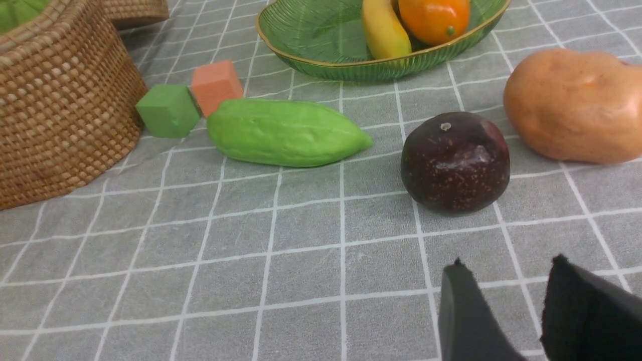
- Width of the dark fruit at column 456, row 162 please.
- I'd say 62 millimeters.
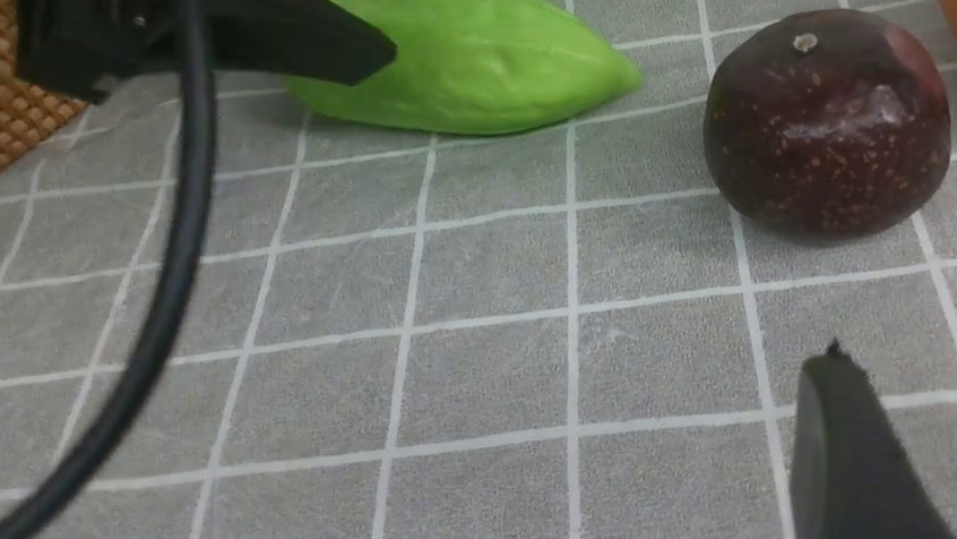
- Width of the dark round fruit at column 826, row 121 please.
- I'd say 62 millimeters.
